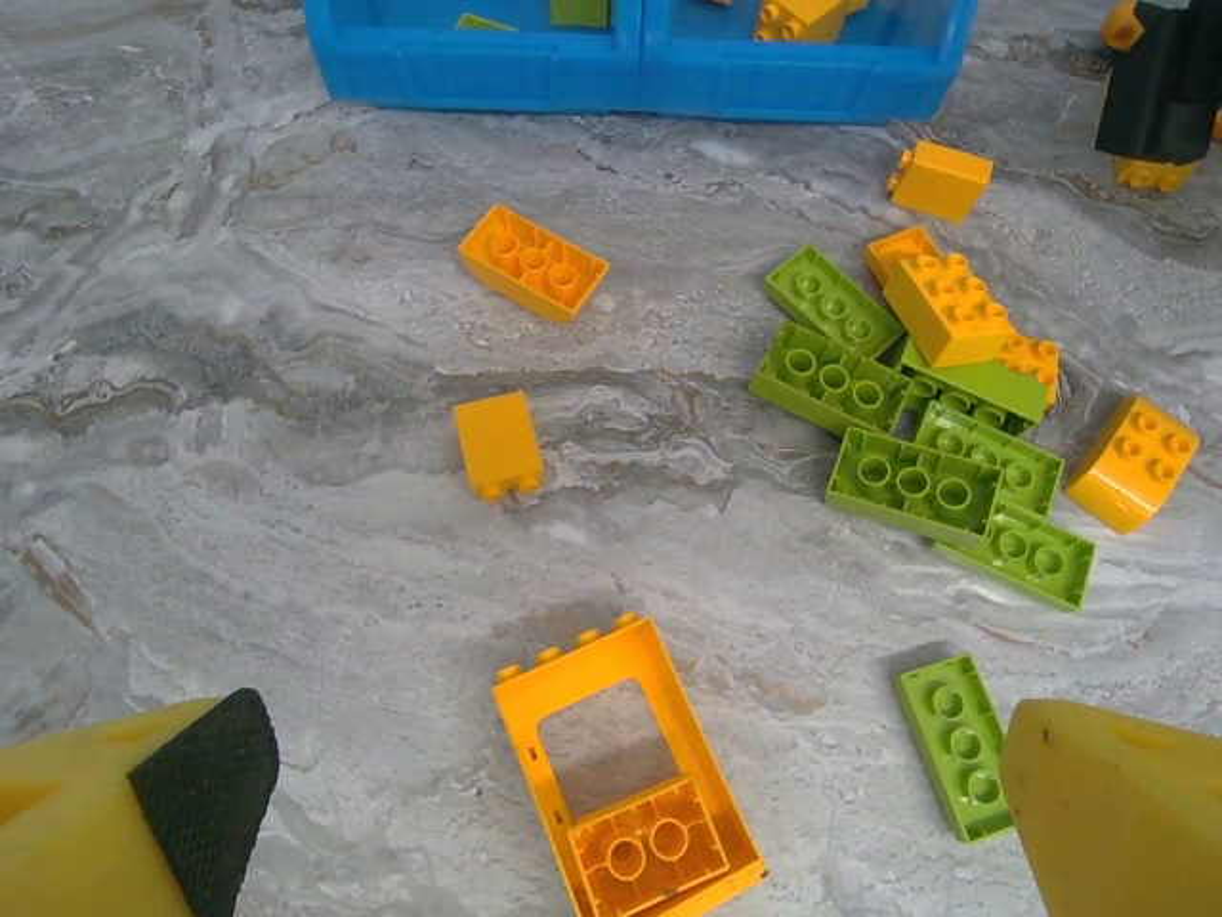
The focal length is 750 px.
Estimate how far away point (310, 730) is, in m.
0.29
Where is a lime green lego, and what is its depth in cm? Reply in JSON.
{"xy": [944, 696], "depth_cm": 29.7}
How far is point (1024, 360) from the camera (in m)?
0.35
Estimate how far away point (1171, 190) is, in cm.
40.3
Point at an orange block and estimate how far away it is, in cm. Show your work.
Position in the image: (1135, 467)
Edges: (1100, 518), (1167, 416)
Span in pixels = √((1167 − 1100)² + (518 − 416)²) = 122 px
True span ≈ 5.6 cm
Depth = focal length × true span / span in pixels = 750 × 5.6 / 122 = 34.4 cm
